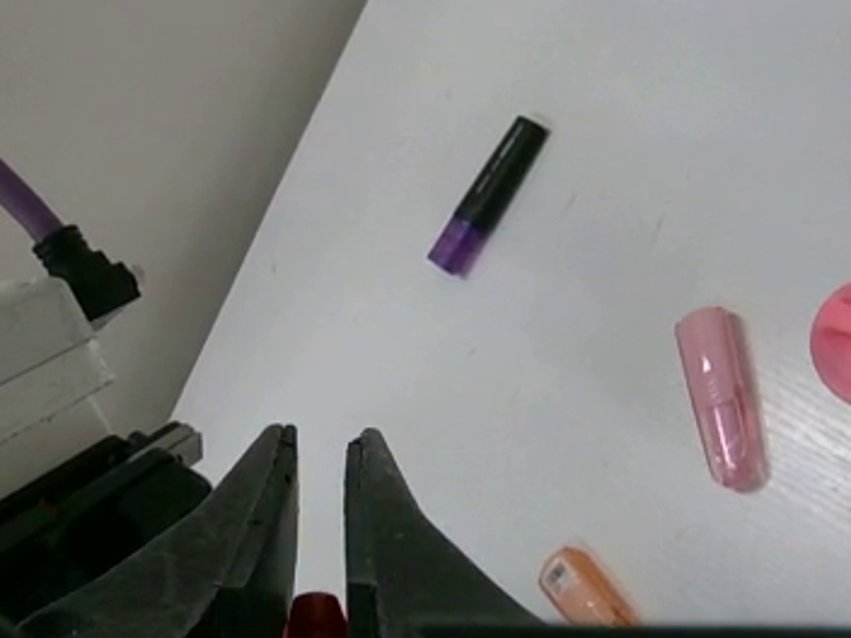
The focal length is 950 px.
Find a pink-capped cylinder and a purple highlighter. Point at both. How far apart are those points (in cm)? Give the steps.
Pink-capped cylinder: pixel (711, 346), depth ≈ 43.8 cm
Purple highlighter: pixel (496, 184), depth ≈ 57.6 cm
Gap in the image plane ≈ 12.5 cm
Depth gap = 57.6 - 43.8 = 13.8 cm
Total distance = √(gap in the image plane² + depth gap²) = √(12.5² + 13.8²) = 18.6 cm
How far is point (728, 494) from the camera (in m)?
0.424
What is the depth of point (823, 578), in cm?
38.4
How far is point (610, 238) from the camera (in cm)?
51.4
